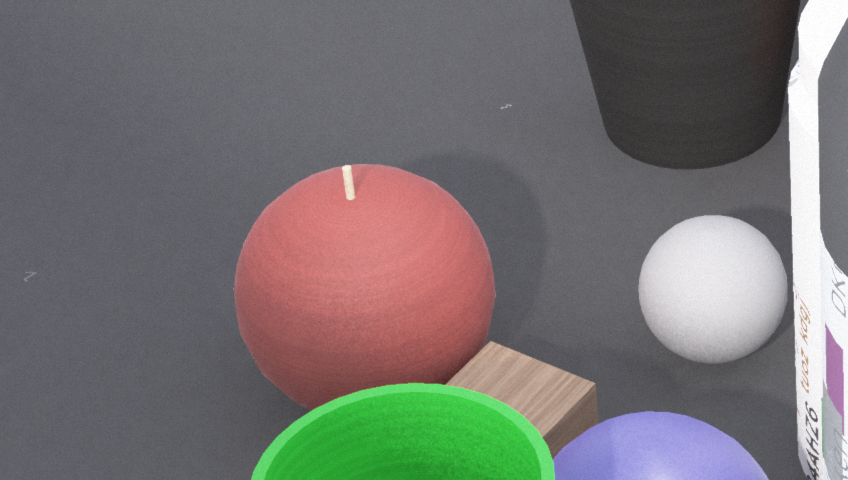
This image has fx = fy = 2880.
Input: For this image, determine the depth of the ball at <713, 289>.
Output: 80.8 centimetres.
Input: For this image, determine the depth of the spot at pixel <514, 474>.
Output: 68.1 centimetres.
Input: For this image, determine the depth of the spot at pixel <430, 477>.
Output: 69.8 centimetres.
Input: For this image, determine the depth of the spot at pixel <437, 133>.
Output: 94.0 centimetres.
